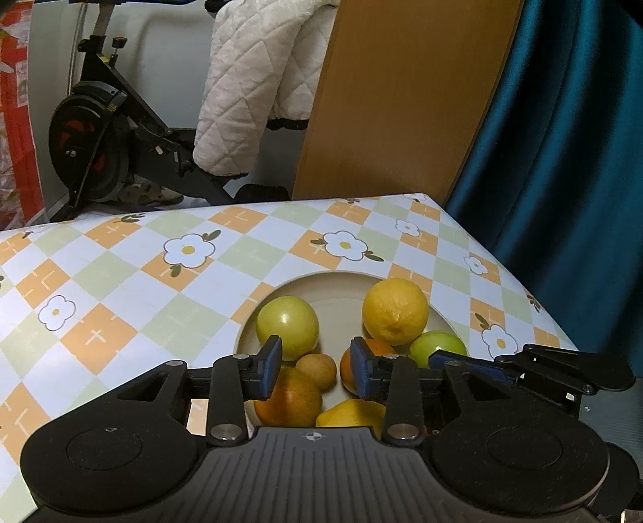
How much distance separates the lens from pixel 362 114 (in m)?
0.478

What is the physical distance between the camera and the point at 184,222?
33.1 cm

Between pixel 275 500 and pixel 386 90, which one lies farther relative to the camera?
pixel 386 90

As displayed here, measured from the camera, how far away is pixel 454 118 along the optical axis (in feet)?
1.505

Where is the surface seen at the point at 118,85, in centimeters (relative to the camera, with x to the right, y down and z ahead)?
(-65.0, -62.0, 69.1)

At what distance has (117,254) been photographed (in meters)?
0.269

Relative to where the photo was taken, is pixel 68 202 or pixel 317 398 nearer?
pixel 317 398

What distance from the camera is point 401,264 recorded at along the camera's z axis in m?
0.356

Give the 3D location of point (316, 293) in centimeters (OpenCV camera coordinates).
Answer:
(0.2, 1.9, 26.9)

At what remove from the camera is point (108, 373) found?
180 mm

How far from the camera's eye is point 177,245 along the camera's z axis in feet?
0.984

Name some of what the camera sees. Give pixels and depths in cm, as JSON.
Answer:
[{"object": "small brown fruit", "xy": [316, 369], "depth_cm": 19.7}, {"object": "piled plate", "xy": [322, 282], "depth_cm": 27.1}]

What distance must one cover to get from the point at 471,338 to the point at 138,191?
1246mm

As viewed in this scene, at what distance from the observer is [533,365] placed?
0.458 ft

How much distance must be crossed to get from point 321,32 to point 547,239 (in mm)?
643

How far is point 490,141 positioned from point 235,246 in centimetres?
49.1

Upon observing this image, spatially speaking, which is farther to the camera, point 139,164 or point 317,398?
point 139,164

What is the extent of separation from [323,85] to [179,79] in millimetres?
844
